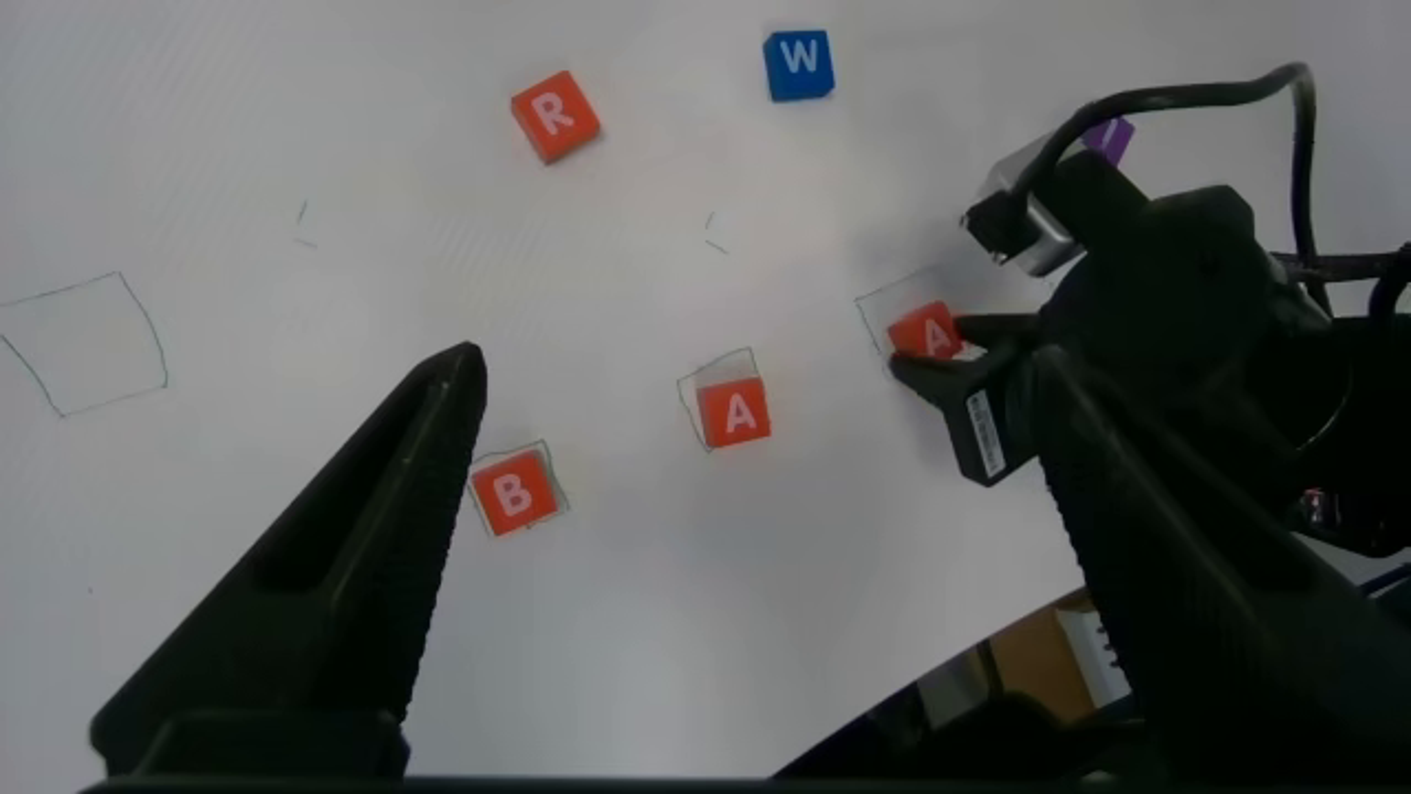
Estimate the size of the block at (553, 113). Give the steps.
True size: about 3.1 cm
Edges: (537, 85), (574, 148)
Apparent size = sqrt((574 - 537)^2 + (148 - 85)^2) = 73 px
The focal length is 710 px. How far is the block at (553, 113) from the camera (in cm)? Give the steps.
Depth = focal length * true size / apparent size = 710 * 3.1 / 73 = 30.2 cm
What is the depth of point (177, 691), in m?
0.066
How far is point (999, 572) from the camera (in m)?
0.404
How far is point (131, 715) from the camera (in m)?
0.064
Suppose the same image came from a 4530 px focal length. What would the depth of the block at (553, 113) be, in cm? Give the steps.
Depth = focal length * true size / apparent size = 4530 * 3.1 / 73 = 192.4 cm
